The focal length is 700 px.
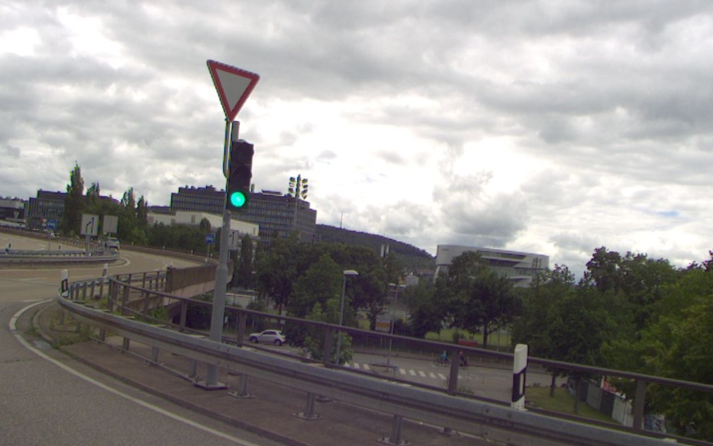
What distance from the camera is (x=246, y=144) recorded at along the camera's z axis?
9.39 m

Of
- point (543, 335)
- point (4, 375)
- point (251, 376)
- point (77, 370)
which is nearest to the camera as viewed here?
point (251, 376)

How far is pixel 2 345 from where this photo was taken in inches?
473

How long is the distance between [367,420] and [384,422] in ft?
0.68

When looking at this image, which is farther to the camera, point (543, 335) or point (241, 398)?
point (543, 335)

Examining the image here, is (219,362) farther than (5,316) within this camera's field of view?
No

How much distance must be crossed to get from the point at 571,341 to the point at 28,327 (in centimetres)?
4311

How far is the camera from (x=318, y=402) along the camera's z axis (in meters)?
8.96

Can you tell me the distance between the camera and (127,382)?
31.2ft

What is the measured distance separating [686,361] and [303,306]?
34115 millimetres

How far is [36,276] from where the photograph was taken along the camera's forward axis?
1429 inches

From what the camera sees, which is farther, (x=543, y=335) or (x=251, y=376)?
(x=543, y=335)

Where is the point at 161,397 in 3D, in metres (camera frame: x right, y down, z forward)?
(-2.51, 2.14, 8.77)

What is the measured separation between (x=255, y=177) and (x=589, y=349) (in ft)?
161

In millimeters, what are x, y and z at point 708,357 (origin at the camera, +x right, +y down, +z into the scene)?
(11058, 4038, 21792)

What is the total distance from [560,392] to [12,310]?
56.0m

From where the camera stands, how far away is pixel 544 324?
59.8m

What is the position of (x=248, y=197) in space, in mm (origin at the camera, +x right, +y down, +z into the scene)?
(-1436, -325, 9363)

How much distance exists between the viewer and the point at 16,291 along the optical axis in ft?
84.7

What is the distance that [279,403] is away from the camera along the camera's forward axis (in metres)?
8.85

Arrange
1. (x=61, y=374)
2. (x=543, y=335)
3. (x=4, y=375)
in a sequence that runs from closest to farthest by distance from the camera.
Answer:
(x=4, y=375) < (x=61, y=374) < (x=543, y=335)

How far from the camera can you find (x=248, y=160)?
944 centimetres

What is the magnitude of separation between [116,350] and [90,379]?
280 centimetres
